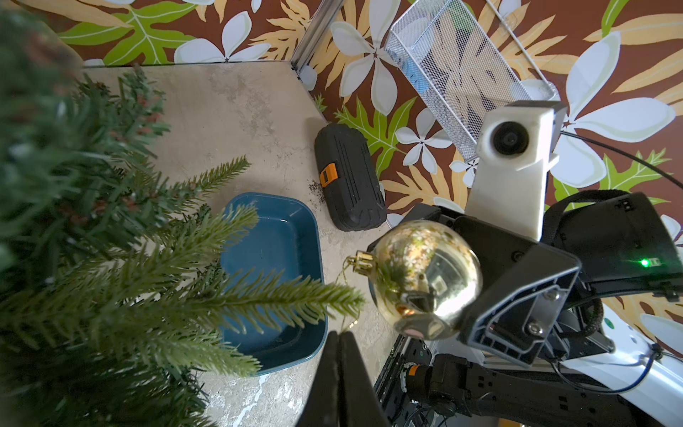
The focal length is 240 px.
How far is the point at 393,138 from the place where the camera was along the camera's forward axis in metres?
0.651

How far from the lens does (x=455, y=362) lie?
45.3cm

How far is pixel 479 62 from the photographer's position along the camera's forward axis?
475mm

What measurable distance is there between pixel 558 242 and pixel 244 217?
0.247 metres

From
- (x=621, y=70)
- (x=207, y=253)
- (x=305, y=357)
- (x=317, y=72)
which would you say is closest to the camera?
(x=207, y=253)

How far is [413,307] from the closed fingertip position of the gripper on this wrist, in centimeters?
3.7

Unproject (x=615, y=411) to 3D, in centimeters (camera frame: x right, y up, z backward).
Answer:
(36.5, -24.8, -31.5)

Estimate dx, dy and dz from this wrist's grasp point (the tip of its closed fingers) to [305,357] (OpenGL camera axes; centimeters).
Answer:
(-5.1, -14.9, -25.4)

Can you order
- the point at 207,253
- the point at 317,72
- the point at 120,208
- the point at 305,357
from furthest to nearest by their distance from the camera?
the point at 317,72
the point at 305,357
the point at 207,253
the point at 120,208

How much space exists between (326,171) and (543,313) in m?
0.466

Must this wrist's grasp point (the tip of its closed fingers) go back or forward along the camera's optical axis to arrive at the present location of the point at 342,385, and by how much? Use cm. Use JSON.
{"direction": "back", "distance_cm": 2.7}

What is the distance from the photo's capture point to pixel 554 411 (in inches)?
13.42

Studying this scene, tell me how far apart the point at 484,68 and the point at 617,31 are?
0.579 feet

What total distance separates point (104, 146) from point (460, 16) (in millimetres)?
599

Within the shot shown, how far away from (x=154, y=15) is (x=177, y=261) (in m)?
0.469

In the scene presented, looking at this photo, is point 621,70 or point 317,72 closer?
point 621,70

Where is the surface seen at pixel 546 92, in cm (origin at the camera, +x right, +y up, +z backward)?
(37.7, 20.3, -43.5)

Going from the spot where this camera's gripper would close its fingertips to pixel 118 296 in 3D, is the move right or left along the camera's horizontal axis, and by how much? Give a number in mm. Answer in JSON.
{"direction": "left", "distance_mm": 90}

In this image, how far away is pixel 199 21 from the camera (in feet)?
1.412

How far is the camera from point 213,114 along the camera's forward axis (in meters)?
0.467

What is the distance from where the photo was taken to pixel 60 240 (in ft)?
0.294

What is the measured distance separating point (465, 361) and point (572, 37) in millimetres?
556

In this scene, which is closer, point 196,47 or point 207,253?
point 207,253

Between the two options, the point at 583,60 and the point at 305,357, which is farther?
the point at 583,60

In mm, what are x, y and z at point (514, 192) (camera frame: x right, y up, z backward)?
(118, 12, -161)

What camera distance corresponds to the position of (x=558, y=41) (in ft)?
1.321

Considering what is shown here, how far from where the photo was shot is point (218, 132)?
461 millimetres
